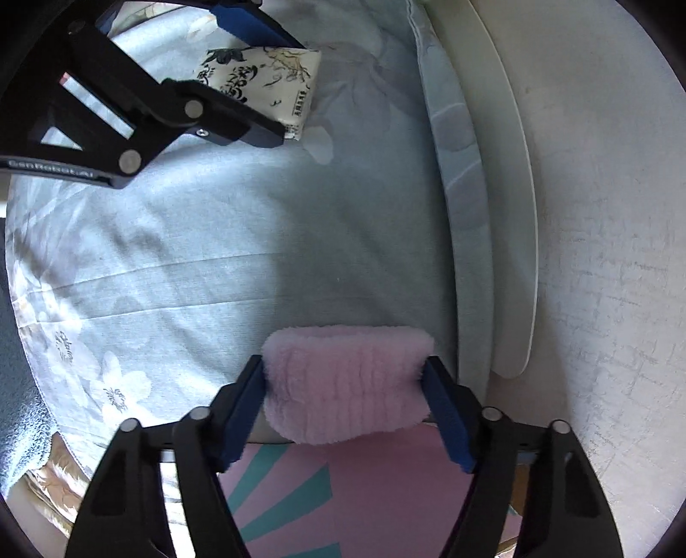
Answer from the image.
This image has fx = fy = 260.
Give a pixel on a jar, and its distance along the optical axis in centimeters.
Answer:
can't see any jar
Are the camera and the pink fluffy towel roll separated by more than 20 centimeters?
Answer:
no
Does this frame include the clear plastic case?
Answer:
no
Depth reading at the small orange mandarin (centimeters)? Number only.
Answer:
no small orange mandarin in this image
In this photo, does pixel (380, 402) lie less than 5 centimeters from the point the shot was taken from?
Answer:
no
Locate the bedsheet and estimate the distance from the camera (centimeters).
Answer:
(257, 215), 12.0 centimeters
